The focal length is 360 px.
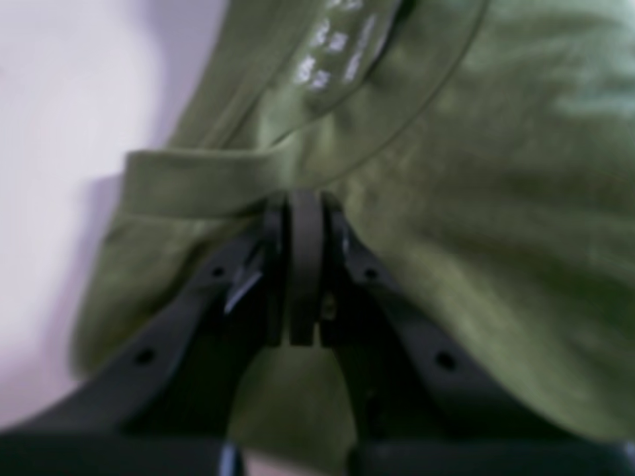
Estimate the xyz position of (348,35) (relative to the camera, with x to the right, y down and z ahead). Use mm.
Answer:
(12, -79, 141)

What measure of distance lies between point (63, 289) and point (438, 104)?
15.7 centimetres

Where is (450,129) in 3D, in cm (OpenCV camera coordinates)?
(4.9, -4.1, 13.8)

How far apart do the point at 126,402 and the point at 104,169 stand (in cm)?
11.3

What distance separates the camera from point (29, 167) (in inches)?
5.26

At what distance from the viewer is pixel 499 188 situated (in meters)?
0.134

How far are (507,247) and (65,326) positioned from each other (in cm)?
16.1

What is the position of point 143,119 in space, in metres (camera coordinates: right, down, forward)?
(-0.070, -0.047, 0.140)

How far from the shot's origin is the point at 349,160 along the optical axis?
0.133 metres

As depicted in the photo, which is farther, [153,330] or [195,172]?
[195,172]

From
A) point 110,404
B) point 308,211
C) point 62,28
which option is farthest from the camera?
point 62,28

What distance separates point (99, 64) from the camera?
14.2 cm

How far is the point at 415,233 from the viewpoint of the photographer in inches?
5.13

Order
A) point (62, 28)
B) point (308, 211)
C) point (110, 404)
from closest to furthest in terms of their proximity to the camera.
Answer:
point (110, 404), point (308, 211), point (62, 28)

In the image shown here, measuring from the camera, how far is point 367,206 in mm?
131

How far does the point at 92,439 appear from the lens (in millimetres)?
39

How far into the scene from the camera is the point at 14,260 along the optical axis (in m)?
0.128

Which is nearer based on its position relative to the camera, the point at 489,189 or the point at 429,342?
the point at 429,342

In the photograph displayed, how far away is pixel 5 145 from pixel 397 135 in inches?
6.05

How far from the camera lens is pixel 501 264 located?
0.131 metres

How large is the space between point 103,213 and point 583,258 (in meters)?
0.174

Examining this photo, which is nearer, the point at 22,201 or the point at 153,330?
the point at 153,330

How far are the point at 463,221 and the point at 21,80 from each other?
0.600 ft
